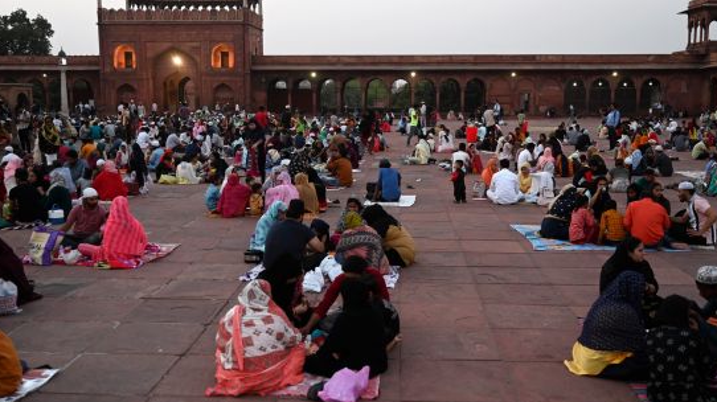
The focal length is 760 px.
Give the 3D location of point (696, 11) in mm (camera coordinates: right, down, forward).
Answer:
(16478, -9256, 36697)

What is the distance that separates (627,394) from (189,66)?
1438 inches

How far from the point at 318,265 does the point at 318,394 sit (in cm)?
261

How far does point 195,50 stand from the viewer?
37909 mm

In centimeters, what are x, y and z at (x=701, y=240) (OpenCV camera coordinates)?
(375, 43, 823)

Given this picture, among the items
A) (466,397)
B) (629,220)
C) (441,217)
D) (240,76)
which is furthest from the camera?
(240,76)

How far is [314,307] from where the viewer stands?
5663 mm

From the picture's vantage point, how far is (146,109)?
37.7 meters

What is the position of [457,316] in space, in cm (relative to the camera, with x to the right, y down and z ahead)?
(76, 89, 583)

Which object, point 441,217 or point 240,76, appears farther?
point 240,76

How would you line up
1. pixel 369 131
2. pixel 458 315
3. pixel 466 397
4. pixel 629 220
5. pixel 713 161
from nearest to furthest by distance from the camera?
pixel 466 397 < pixel 458 315 < pixel 629 220 < pixel 713 161 < pixel 369 131

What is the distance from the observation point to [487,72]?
37000 mm

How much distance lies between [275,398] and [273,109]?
3541 cm

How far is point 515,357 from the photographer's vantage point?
4.95 metres

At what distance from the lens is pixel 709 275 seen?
4691mm

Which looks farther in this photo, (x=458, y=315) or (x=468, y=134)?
(x=468, y=134)

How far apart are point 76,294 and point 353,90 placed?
5052 cm

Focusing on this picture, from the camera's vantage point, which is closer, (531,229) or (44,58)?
(531,229)

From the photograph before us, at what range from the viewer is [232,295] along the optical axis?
648 centimetres

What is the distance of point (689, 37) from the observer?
124ft

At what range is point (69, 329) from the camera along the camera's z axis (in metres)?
5.58

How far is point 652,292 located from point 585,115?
110ft

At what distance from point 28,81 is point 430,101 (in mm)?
21351
